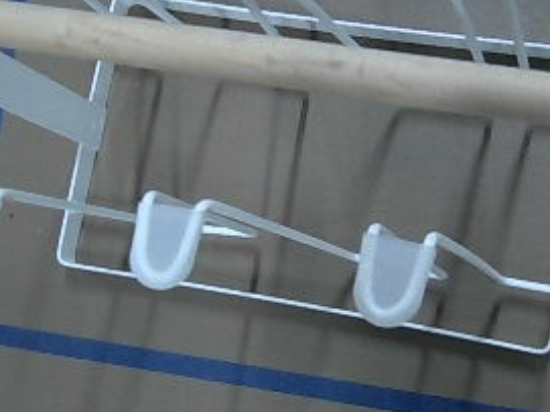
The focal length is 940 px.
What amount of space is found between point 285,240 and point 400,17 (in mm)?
114

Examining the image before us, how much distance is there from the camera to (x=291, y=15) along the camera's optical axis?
0.433 m

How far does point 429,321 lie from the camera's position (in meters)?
0.400

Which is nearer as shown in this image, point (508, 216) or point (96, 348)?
point (508, 216)

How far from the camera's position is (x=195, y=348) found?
0.431m

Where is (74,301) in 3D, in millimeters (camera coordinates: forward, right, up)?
(452, -93, -45)

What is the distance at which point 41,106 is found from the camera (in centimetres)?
40.4

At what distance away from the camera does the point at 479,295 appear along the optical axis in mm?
394

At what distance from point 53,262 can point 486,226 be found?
20.4 centimetres

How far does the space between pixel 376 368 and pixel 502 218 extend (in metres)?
0.086

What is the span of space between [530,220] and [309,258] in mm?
99

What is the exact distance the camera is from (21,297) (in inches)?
18.09

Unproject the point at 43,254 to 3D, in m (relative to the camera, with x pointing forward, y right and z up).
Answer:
(0.460, -0.109, -0.024)

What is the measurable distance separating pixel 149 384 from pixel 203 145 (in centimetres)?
11.3

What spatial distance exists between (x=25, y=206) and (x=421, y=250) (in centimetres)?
26.5

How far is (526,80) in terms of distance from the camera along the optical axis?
23.2 centimetres

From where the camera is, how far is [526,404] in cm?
38.5

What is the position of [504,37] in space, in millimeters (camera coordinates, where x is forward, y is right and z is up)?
(410, 101, 75)

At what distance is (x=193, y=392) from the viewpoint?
42.8cm
